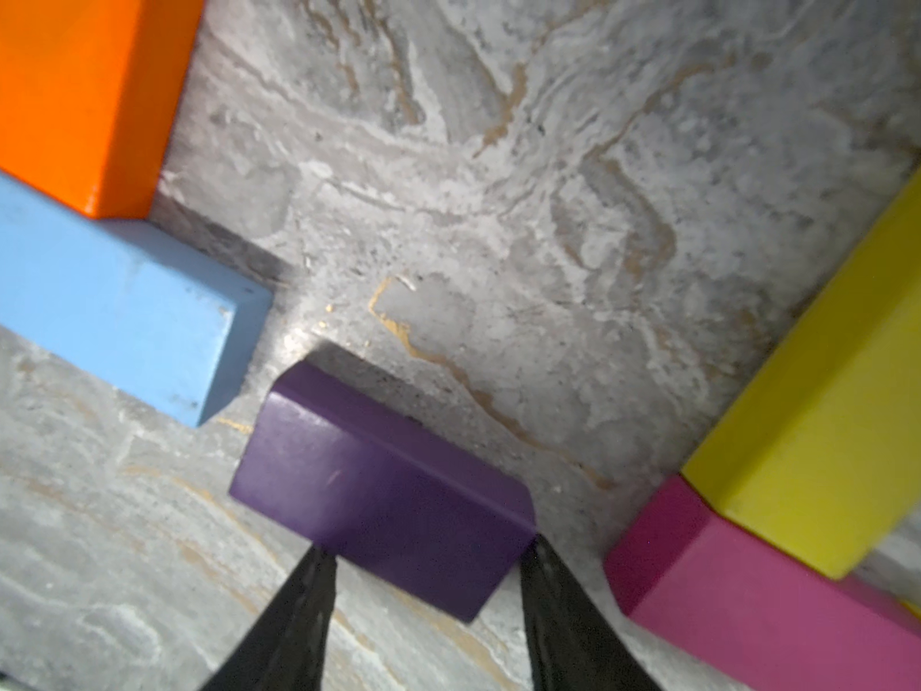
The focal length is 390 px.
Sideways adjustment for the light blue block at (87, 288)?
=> 0.068 meters left, roughly.
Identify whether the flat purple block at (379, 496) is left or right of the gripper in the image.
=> That's left.
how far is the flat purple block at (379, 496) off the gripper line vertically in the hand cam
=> Just 0.024 meters up.
